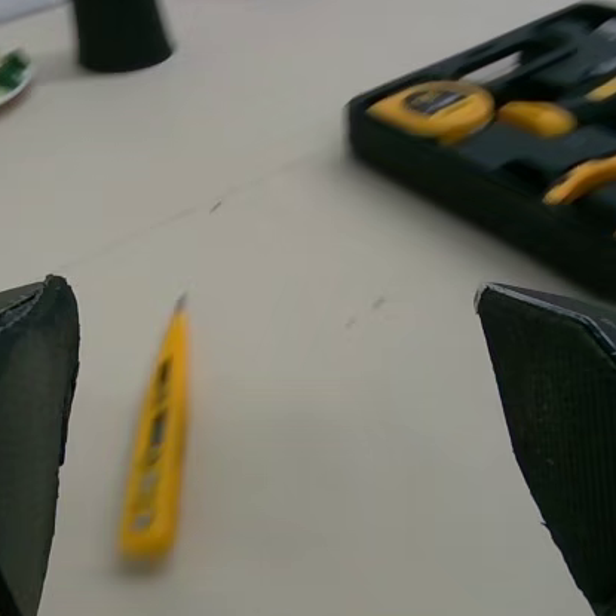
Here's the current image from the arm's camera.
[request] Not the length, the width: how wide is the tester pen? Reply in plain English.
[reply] 20 mm wide.
